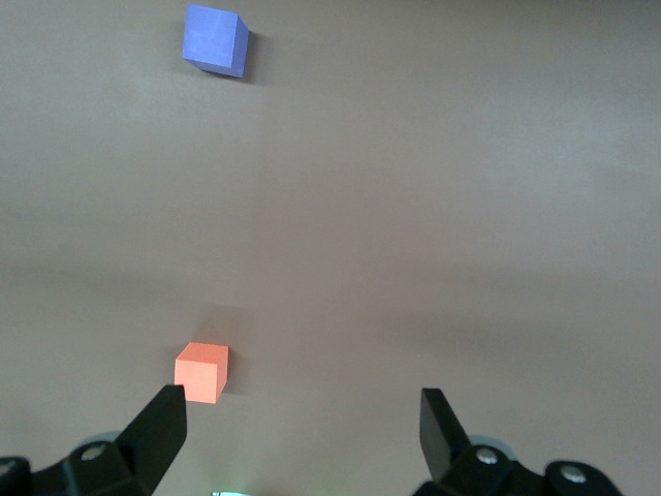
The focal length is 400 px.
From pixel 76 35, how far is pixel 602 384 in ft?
3.012

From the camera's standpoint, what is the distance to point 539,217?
0.572 metres

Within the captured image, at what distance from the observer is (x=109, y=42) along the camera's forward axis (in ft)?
1.718

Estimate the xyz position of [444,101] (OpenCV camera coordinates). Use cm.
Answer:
(15.1, -20.0, 53.9)

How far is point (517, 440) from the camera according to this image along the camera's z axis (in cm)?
64.9

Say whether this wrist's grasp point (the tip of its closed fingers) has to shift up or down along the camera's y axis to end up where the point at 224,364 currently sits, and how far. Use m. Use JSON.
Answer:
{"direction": "down", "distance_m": 0.114}

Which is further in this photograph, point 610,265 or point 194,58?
point 610,265

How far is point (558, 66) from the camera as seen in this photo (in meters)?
0.529

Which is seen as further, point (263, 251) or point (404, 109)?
point (263, 251)

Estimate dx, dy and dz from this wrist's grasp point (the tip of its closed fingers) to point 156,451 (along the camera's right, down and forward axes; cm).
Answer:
(-4.5, 0.4, -3.9)

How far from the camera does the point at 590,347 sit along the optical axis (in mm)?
614

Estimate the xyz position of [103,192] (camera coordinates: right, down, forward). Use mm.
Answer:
(-327, -81, 566)

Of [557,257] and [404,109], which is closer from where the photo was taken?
[404,109]

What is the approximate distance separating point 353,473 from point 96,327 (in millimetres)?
476

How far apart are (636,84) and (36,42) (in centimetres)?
80.2

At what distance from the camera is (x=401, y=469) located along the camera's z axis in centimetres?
66.2

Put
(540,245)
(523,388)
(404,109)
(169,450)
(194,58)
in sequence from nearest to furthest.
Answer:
(169,450), (194,58), (404,109), (540,245), (523,388)

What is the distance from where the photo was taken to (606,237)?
57.8cm

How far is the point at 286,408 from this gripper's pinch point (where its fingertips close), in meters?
0.517

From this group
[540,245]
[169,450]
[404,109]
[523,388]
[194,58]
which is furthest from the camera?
[523,388]

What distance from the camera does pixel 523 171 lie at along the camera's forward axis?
55.8 cm

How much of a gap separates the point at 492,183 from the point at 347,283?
25.1 centimetres

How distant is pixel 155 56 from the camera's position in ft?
1.730

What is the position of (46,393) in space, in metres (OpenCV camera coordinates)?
(-0.458, 0.230, 0.633)

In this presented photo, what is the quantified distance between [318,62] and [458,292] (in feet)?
1.249

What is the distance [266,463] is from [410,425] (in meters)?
0.246

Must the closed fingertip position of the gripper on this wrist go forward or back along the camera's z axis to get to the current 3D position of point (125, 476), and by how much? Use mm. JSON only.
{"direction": "back", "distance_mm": 63}
